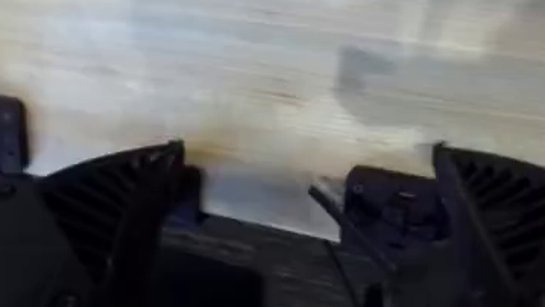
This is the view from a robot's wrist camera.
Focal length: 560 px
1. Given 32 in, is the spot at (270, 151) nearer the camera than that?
yes
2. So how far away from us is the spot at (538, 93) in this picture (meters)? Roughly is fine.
Estimated at 0.36 m.
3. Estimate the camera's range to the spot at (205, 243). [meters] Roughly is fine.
The camera is 0.49 m from the spot at (205, 243).
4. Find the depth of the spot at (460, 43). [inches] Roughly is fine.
About 15 in.
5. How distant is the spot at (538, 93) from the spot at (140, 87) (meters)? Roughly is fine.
About 0.30 m apart.
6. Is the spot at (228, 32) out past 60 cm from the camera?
no
